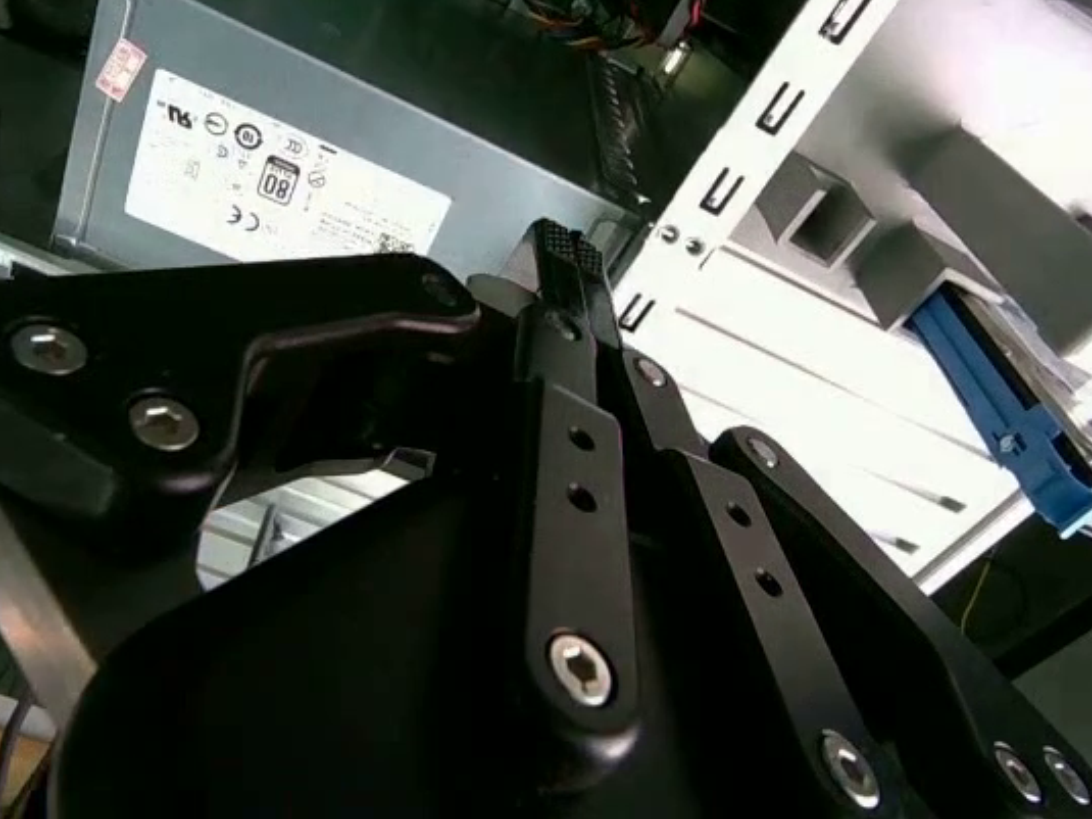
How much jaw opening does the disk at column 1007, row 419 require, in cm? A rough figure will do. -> 2 centimeters
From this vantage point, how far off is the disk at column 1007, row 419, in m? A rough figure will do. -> 0.29 meters
